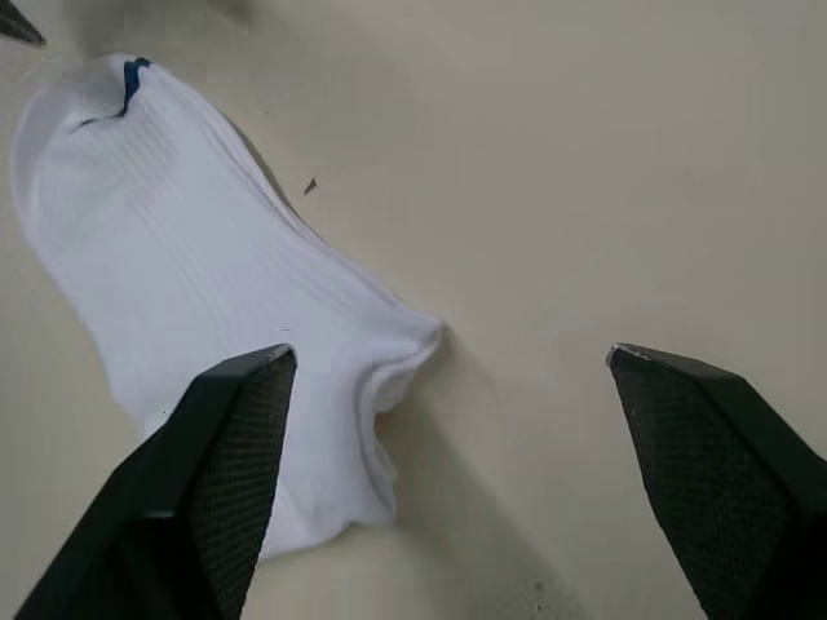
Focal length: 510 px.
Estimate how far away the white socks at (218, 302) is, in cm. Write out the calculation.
Real size ≈ 9.0 cm
Edges: (117, 404), (302, 219)
Size in the image = √((302 − 117)² + (404 − 219)²) = 262 px
Depth = focal length × real size ÷ size in the image = 510 × 9.0 ÷ 262 = 17.5 cm
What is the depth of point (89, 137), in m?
0.222
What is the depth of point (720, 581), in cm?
6.7
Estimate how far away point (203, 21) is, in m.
0.236
